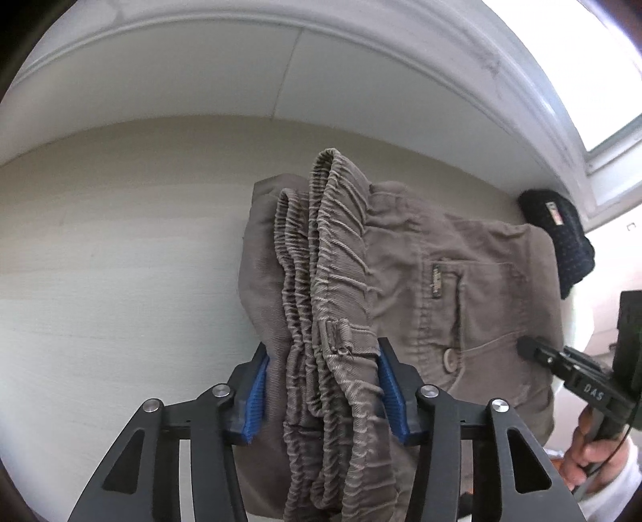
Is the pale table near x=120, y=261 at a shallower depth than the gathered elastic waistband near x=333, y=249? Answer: No.
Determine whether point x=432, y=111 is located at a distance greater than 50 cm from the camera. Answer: No.
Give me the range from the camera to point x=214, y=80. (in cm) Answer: 16 cm from the camera.
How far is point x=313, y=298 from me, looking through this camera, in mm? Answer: It's roughly 97 mm from the lens.
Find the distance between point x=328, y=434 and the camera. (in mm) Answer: Close to 77 mm.
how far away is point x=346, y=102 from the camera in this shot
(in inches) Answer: I'd say 8 in.
